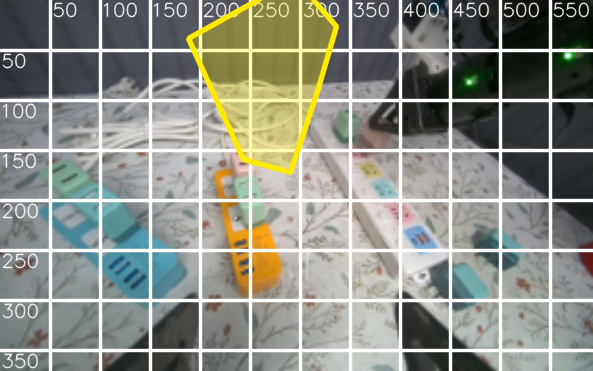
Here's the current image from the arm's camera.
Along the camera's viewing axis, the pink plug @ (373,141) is 33.0 cm out.
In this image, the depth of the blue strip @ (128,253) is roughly 21.0 cm.
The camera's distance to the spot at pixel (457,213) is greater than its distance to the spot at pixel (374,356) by 14.9 cm.
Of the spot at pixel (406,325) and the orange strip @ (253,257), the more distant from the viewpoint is the orange strip @ (253,257).
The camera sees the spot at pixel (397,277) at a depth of 25.9 cm.
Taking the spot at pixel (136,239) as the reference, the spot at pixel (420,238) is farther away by 6.1 cm.
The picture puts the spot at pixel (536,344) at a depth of 24.8 cm.
